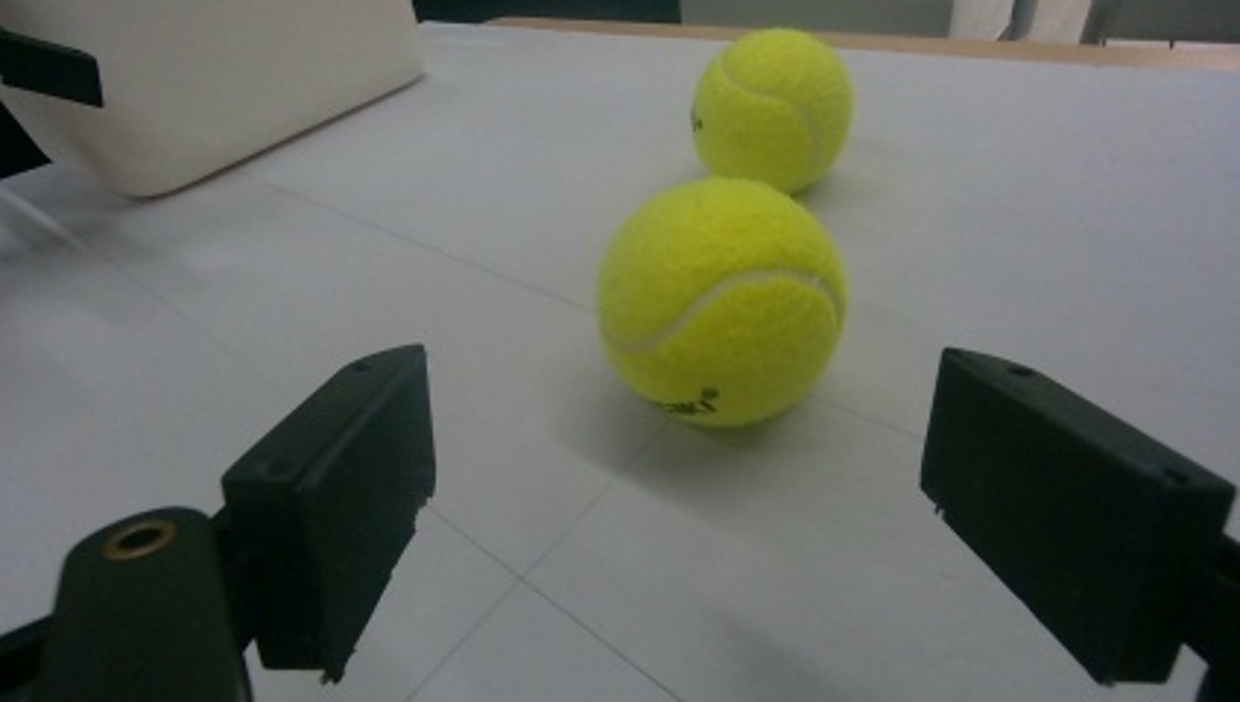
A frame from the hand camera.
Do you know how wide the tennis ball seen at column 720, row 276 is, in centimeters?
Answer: The true width of the tennis ball seen at column 720, row 276 is 6.1cm.
